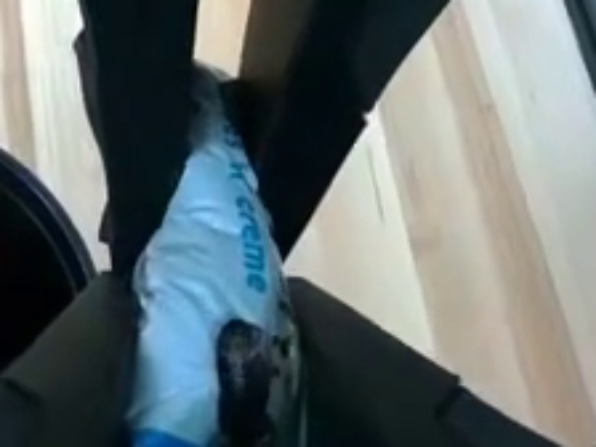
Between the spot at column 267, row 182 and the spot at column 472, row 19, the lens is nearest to the spot at column 267, row 182.
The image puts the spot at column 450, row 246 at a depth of 0.446 m.
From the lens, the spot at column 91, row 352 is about 0.080 m away.
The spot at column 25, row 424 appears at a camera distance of 0.065 m.
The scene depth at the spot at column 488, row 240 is 0.457 m.
